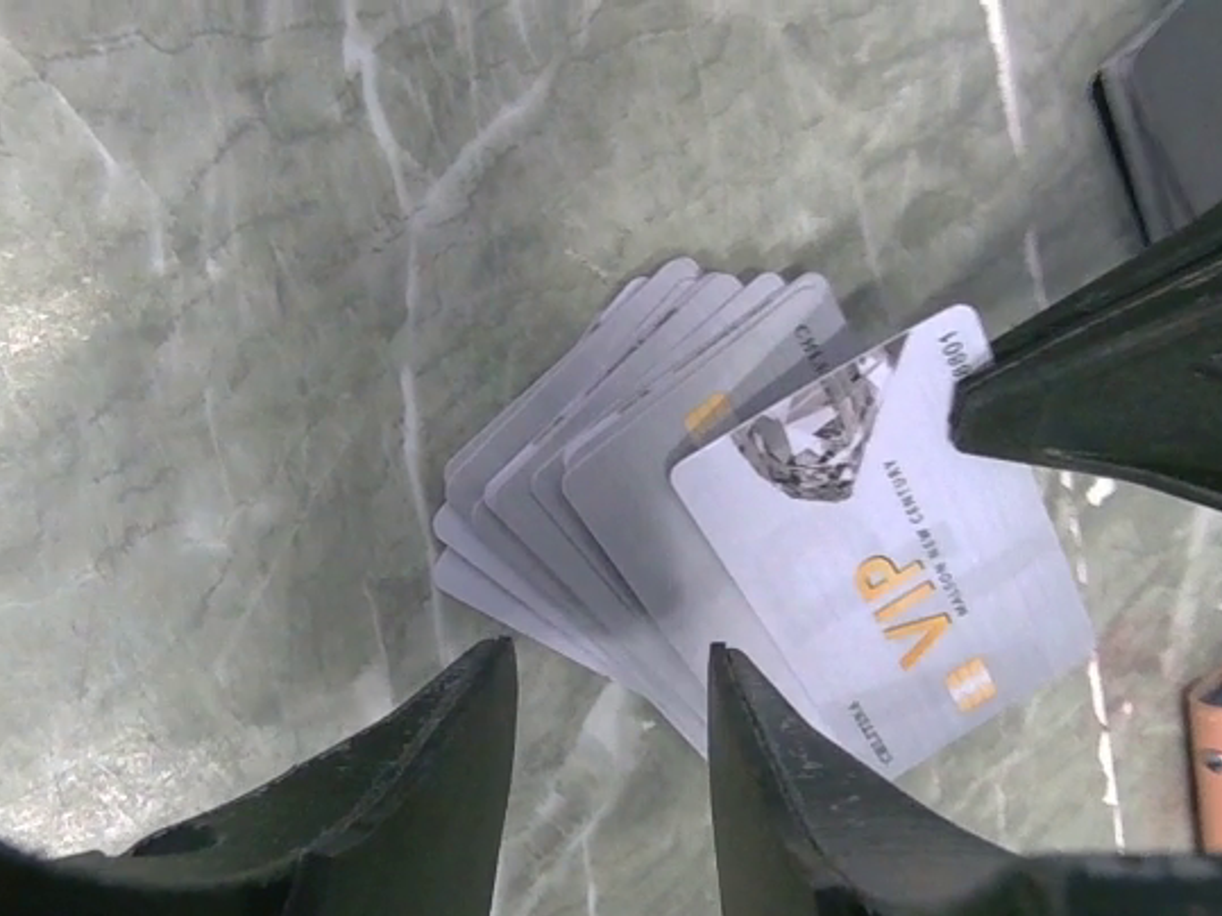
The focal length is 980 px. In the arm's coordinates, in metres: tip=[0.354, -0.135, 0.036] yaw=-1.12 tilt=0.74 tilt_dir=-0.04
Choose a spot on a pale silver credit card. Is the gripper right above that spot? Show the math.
Pale silver credit card: pixel (883, 543)
Where the gripper would land: (567, 624)
Gap right in the picture ~ 0.053 m
Gap up in the picture ~ 0.013 m
Picture right, in the arm's axes = (cos(yaw), sin(yaw)) = (cos(-1.12), sin(-1.12)) = (0.436, -0.900)
Picture up, in the arm's axes = (-sin(yaw), cos(yaw)) = (0.900, 0.436)
Move = gap right * picture right + gap up * picture up = 0.053 * (0.436, -0.900) + 0.013 * (0.900, 0.436) = (0.035, -0.042) m
Goal = tip + move = (0.354, -0.135) + (0.035, -0.042) = (0.389, -0.177) m
Length of the move = sqrt(0.035**2 + (-0.042)**2) = 0.055 m
Lined up (within 0.02 m)? 0.055 >= 0.02, so no
